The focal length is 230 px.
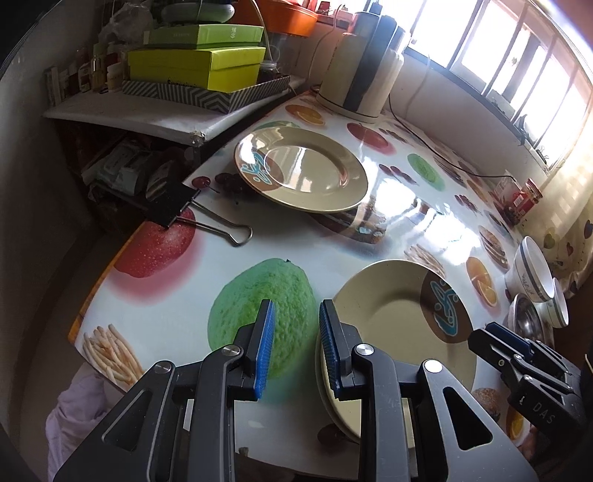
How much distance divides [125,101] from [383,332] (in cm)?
56.8

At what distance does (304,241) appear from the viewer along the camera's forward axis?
0.630ft

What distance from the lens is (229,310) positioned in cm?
14.5

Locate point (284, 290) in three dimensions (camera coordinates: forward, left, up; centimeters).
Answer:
(16.3, 0.7, -3.1)

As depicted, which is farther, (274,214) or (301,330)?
(274,214)

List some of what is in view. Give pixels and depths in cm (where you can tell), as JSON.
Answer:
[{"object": "steel bowl", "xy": [528, 321]}, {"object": "black binder clip", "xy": [178, 202], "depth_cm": 18.1}, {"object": "brown-and-blue motif", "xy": [445, 308], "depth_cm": 16.1}, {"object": "blue band", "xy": [529, 272]}]

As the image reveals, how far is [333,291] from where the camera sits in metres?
0.173

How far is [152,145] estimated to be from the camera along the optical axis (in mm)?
517

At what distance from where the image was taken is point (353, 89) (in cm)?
34.5

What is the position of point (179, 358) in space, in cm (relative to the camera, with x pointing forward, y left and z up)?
(11.8, 7.3, -7.0)

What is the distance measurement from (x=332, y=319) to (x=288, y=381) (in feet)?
0.207

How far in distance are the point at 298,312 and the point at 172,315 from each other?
3.46 inches

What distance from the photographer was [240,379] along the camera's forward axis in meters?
0.068

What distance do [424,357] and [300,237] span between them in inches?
5.71

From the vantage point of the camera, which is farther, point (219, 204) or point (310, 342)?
point (219, 204)

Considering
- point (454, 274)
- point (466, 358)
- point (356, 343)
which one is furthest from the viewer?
point (454, 274)

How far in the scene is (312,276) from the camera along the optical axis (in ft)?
0.575

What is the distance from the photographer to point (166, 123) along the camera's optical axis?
10.04 inches
